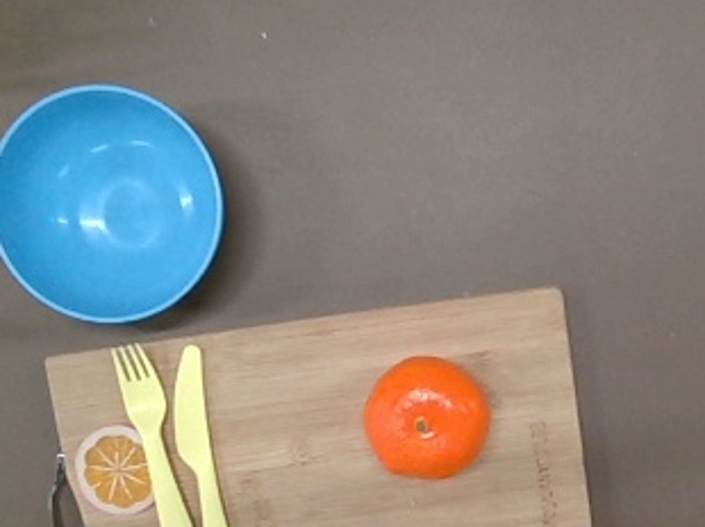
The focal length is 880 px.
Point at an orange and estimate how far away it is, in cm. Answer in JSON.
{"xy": [424, 419], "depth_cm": 50.4}
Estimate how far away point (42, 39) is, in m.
0.547
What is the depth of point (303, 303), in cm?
56.8
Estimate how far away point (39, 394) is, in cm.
57.1
